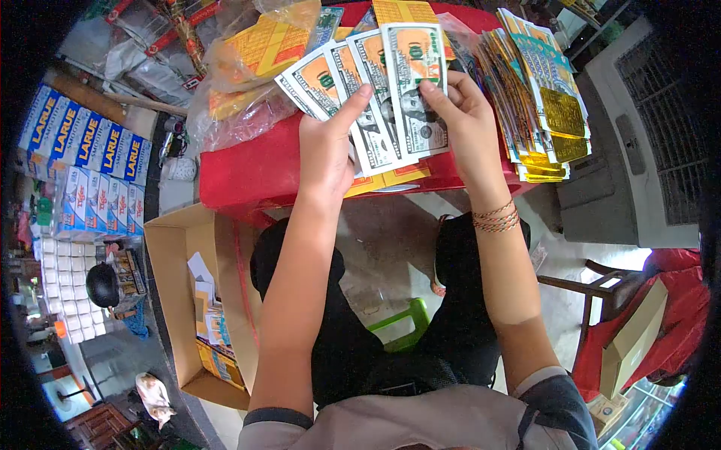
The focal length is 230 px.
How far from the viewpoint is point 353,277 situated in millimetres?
782

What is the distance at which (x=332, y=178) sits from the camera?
0.693 feet

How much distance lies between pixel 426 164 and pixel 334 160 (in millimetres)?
138

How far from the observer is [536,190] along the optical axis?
73.8 centimetres

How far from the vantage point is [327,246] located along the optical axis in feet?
0.829

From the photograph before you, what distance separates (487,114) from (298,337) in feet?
1.065

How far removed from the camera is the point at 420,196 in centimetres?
76.2

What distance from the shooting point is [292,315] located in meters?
0.245

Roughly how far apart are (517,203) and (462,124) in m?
0.768

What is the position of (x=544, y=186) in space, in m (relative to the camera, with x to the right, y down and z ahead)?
(0.748, -0.186, 0.723)

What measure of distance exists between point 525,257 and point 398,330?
24.80 inches

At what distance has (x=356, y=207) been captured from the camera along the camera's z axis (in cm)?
79.2

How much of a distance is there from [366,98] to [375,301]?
2.240 feet

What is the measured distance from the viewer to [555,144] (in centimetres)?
22.1

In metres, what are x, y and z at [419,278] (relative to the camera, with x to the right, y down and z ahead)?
(0.193, 0.162, 0.769)

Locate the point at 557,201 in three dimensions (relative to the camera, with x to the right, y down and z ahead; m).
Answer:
(0.813, -0.129, 0.711)

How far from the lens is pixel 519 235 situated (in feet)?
0.731
